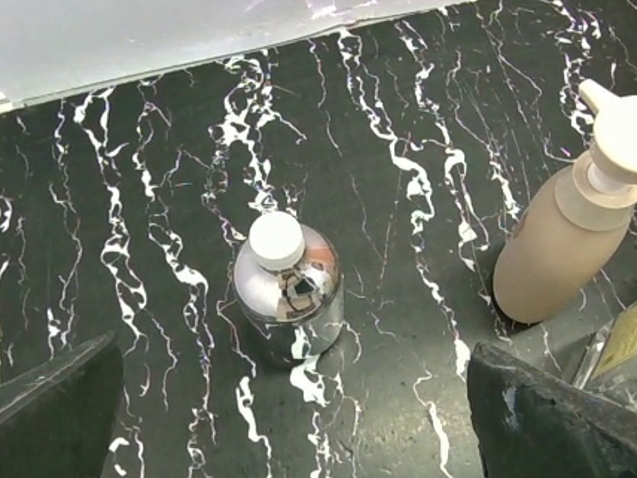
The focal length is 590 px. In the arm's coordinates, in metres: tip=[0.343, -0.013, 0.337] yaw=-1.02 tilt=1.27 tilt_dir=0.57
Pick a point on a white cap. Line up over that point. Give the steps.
White cap: at (277, 244)
Where the gripper would land: (323, 467)
Error right in the picture: about -0.021 m
Error up in the picture: about 0.107 m
Picture right, in the arm's axes = (cos(yaw), sin(yaw)) = (cos(-1.02), sin(-1.02)) = (0.523, -0.852)
Picture up, in the arm's axes = (-sin(yaw), cos(yaw)) = (0.852, 0.523)
Move = error right * picture right + error up * picture up = -0.021 * (0.523, -0.852) + 0.107 * (0.852, 0.523) = (0.080, 0.074) m
Goal = tip + move = (0.343, -0.013) + (0.080, 0.074) = (0.423, 0.061) m
Distance to move = sqrt(0.080^2 + 0.074^2) = 0.109 m
Lined up already (within 0.02 m)? 0.109 >= 0.02, so no
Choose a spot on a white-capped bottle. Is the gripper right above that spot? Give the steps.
White-capped bottle: at (287, 276)
Where the gripper would land: (323, 467)
Error right in the picture: about -0.018 m
Error up in the picture: about 0.100 m
Picture right, in the arm's axes = (cos(yaw), sin(yaw)) = (cos(-1.02), sin(-1.02)) = (0.523, -0.852)
Picture up, in the arm's axes = (-sin(yaw), cos(yaw)) = (0.852, 0.523)
Move = error right * picture right + error up * picture up = -0.018 * (0.523, -0.852) + 0.100 * (0.852, 0.523) = (0.076, 0.068) m
Goal = tip + move = (0.343, -0.013) + (0.076, 0.068) = (0.419, 0.055) m
Distance to move = sqrt(0.076^2 + 0.068^2) = 0.102 m
Lined up (within 0.02 m)? 0.102 >= 0.02, so no
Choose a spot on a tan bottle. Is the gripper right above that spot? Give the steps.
Tan bottle: at (572, 227)
Where the gripper would land: (323, 467)
Error right in the picture: about 0.156 m
Error up in the picture: about 0.127 m
Picture right, in the arm's axes = (cos(yaw), sin(yaw)) = (cos(-1.02), sin(-1.02)) = (0.523, -0.852)
Picture up, in the arm's axes = (-sin(yaw), cos(yaw)) = (0.852, 0.523)
Move = error right * picture right + error up * picture up = 0.156 * (0.523, -0.852) + 0.127 * (0.852, 0.523) = (0.190, -0.066) m
Goal = tip + move = (0.343, -0.013) + (0.190, -0.066) = (0.533, -0.079) m
Distance to move = sqrt(0.190^2 + (-0.066)^2) = 0.201 m
Lined up (within 0.02 m)? 0.201 >= 0.02, so no
